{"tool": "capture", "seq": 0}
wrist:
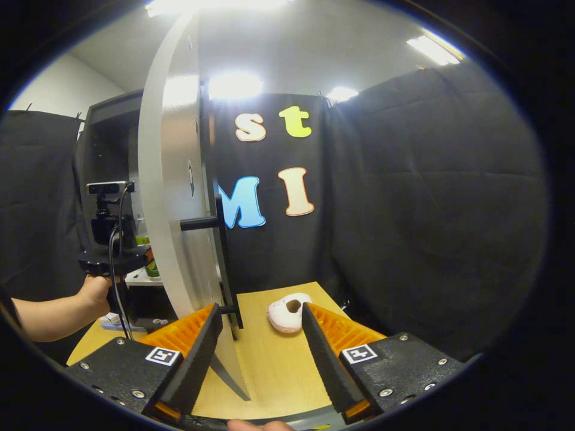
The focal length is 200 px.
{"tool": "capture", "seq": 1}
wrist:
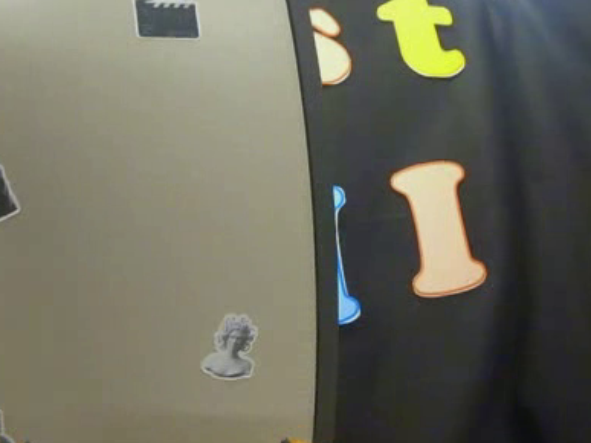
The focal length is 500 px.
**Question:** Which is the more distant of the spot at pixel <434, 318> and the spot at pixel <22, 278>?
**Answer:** The spot at pixel <434, 318>

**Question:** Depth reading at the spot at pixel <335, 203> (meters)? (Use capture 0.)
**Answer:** 1.170 meters

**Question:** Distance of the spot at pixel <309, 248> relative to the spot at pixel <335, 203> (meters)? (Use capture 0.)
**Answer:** 0.352 meters

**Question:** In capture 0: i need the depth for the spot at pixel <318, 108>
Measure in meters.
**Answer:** 1.330 meters

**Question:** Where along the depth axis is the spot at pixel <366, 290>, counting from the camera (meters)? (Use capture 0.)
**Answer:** 0.912 meters

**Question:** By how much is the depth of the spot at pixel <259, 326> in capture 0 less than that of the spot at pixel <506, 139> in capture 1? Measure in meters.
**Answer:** 0.574 meters

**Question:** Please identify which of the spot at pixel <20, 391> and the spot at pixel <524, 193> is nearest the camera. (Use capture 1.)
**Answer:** The spot at pixel <20, 391>

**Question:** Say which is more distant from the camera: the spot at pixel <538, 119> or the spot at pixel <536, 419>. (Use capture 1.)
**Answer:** The spot at pixel <538, 119>

